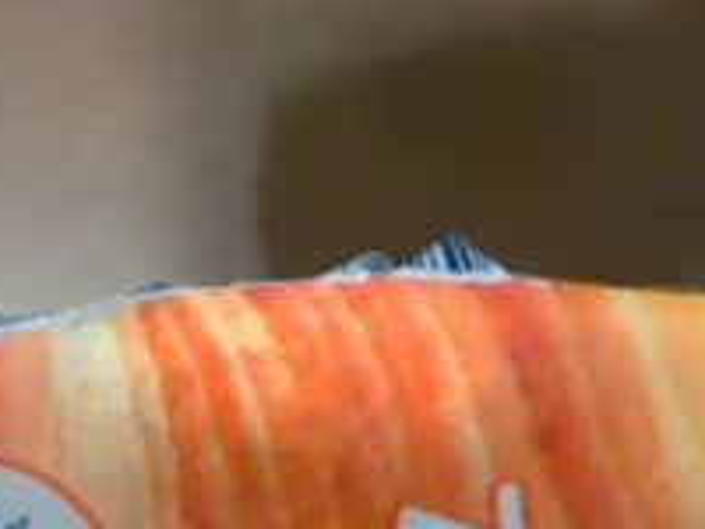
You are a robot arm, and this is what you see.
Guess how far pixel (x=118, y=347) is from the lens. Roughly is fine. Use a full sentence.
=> Along the camera's viewing axis, pixel (x=118, y=347) is 3 inches out.
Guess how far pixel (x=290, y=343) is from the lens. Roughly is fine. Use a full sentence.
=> Along the camera's viewing axis, pixel (x=290, y=343) is 3 inches out.
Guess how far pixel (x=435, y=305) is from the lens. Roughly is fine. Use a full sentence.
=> Along the camera's viewing axis, pixel (x=435, y=305) is 3 inches out.
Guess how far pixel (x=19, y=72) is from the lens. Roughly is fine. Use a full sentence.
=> Along the camera's viewing axis, pixel (x=19, y=72) is 5 inches out.
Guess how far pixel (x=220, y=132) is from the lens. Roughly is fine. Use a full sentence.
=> Along the camera's viewing axis, pixel (x=220, y=132) is 5 inches out.
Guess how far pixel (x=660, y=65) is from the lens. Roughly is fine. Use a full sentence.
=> Along the camera's viewing axis, pixel (x=660, y=65) is 5 inches out.
